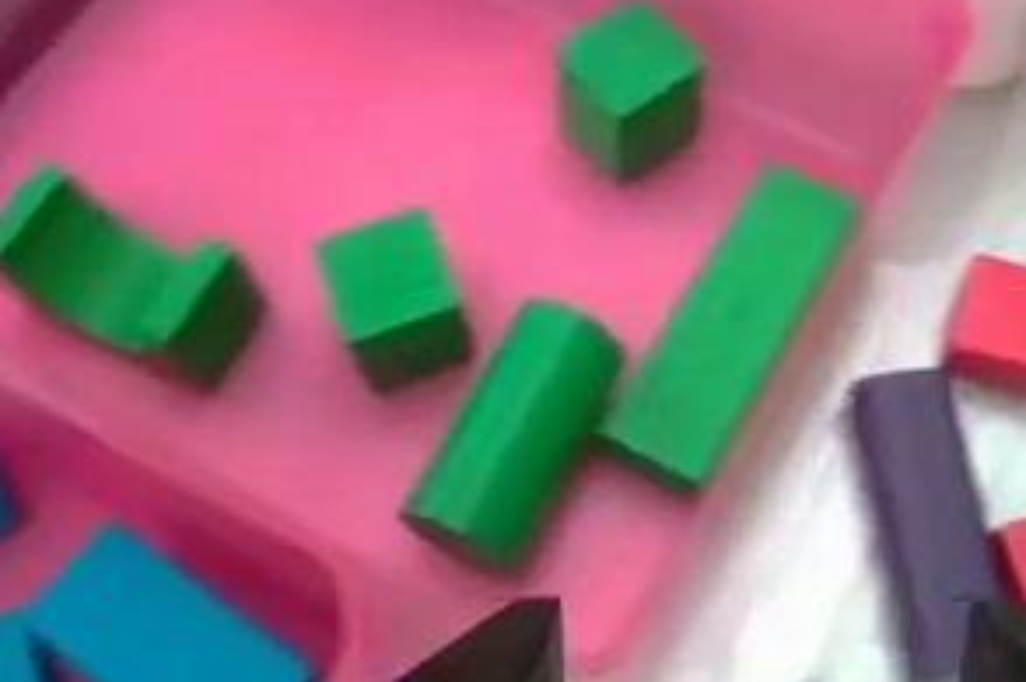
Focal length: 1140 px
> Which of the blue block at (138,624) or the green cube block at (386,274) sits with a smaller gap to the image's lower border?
The blue block
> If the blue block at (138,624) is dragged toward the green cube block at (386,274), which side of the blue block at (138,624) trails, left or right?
Left
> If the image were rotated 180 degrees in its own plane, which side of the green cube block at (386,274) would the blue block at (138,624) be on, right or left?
Right
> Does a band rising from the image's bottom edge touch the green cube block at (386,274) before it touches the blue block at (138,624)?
No
